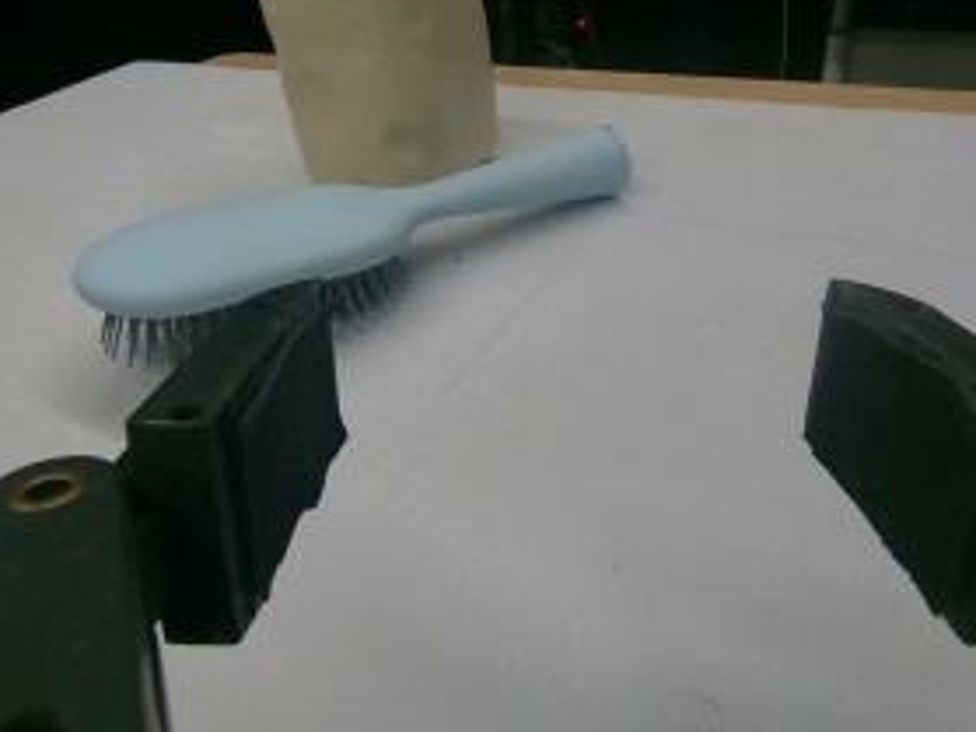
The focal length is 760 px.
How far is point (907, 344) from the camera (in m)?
0.09
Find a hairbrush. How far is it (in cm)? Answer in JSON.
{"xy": [299, 243], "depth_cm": 25.9}
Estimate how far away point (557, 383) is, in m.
0.24
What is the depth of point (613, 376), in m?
0.24
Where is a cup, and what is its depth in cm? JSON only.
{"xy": [386, 57], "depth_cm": 31.3}
